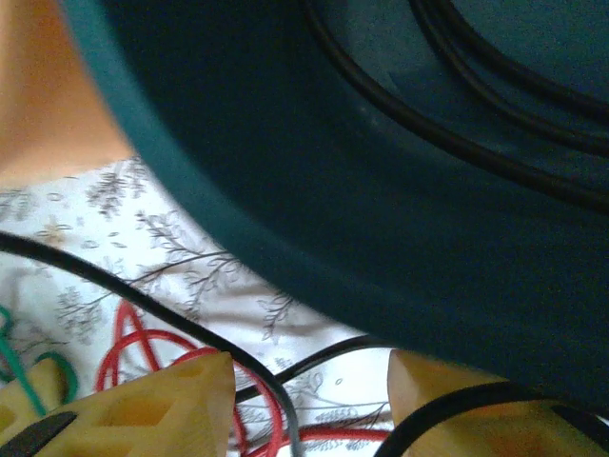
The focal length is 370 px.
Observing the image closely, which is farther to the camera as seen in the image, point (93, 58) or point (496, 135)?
point (496, 135)

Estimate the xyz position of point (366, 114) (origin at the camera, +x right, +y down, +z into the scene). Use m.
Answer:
(0.014, -0.027, 0.088)

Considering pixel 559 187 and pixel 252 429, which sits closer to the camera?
pixel 559 187

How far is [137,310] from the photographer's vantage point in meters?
0.137

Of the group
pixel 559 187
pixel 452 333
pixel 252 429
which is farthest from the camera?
pixel 252 429

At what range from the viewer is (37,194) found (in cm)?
14.4

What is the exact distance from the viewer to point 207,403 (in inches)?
2.81

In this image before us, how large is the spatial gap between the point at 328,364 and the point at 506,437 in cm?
6.2

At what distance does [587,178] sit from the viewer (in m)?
0.077

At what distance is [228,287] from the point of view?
121 millimetres

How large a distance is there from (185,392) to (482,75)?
0.092 meters

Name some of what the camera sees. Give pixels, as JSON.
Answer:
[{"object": "black cable", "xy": [447, 142]}, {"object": "red cable", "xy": [143, 344]}]

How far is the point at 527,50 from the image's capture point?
7.9 cm

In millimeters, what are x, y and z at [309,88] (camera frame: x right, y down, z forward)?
(1, -31, 83)

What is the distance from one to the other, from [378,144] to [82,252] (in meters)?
0.121

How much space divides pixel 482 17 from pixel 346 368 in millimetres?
98

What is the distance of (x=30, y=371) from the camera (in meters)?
0.153

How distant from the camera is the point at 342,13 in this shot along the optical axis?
0.089 m
